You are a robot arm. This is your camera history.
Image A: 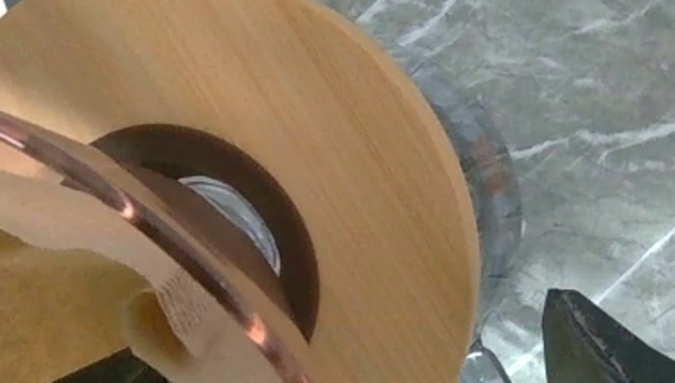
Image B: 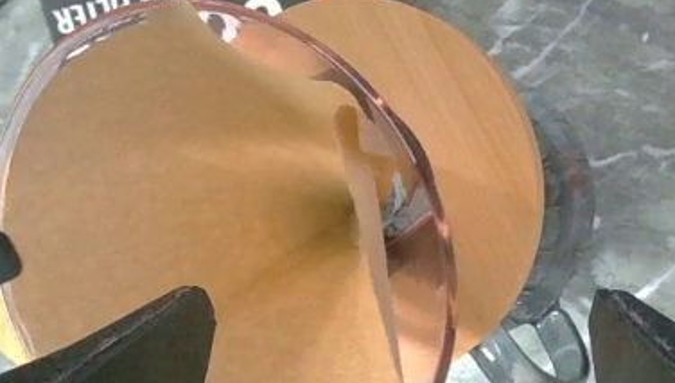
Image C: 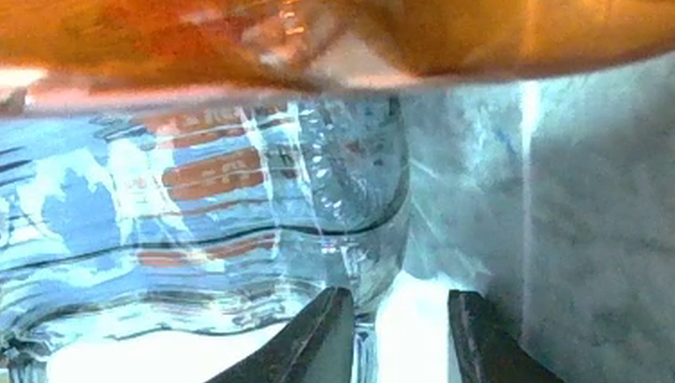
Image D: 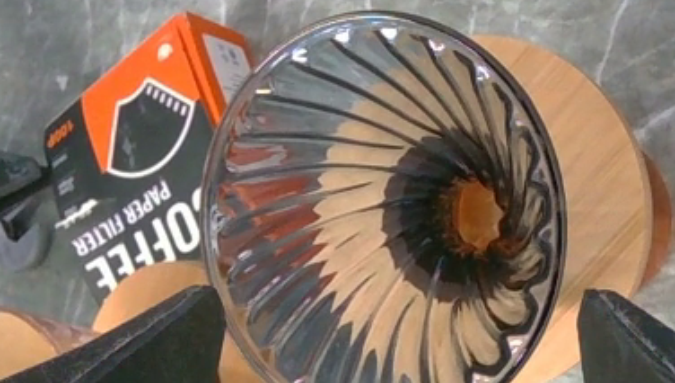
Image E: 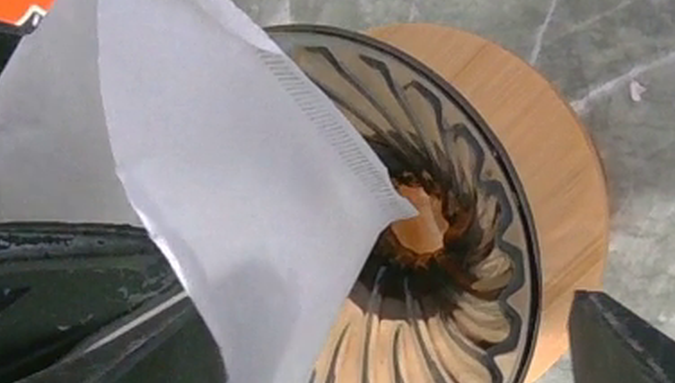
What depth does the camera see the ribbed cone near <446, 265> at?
Around 9.0 inches
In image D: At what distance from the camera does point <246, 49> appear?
Around 18.9 inches
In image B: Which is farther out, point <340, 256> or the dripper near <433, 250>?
Point <340, 256>
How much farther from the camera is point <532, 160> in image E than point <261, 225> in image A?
2.6 inches
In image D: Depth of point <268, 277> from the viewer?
Around 9.3 inches
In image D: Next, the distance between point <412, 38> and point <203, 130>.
Around 10.0 inches
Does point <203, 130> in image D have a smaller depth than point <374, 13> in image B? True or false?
False
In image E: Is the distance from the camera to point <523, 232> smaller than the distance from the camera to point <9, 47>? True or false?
True
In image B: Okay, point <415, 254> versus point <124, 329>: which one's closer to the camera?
Point <124, 329>
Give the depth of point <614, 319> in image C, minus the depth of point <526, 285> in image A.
-5.9 inches
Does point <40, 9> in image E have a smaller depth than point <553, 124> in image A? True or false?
False
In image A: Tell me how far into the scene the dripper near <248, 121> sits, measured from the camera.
Around 5.8 inches
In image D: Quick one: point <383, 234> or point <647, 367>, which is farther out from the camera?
Point <383, 234>
